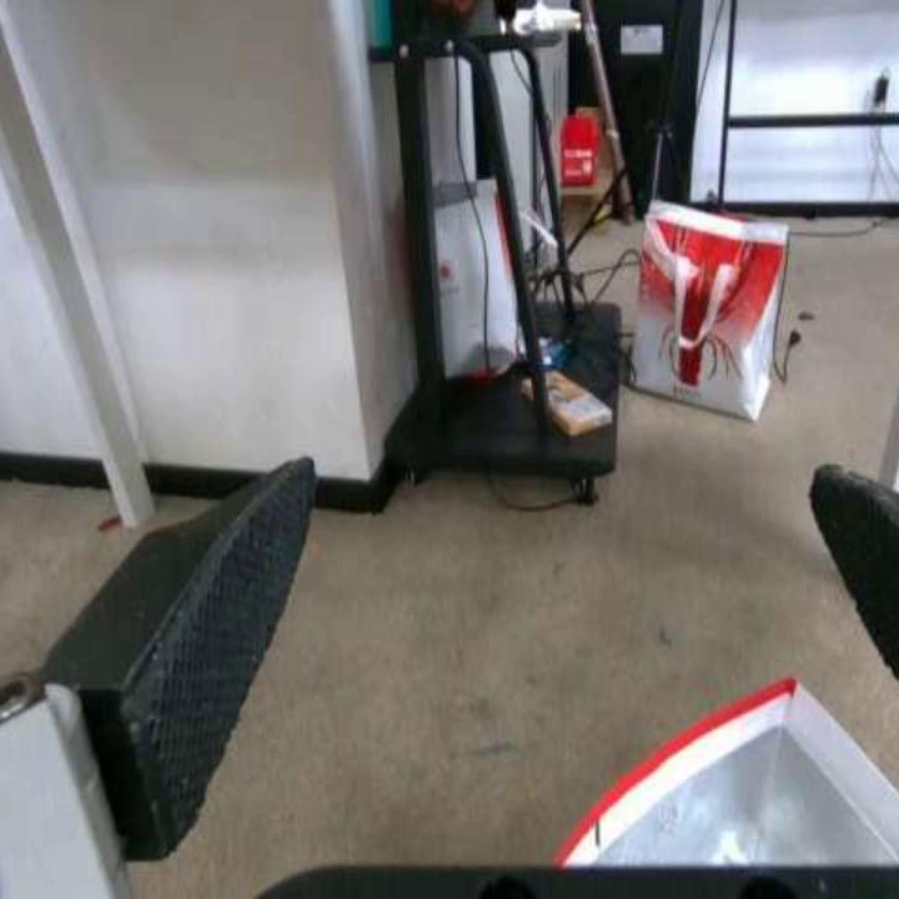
How broad is the red-and-white bag in centimeters? Answer in JSON.
Answer:
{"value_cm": 26.9}
Range to the red-and-white bag in centimeters? Answer in JSON.
Answer:
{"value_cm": 118.2}
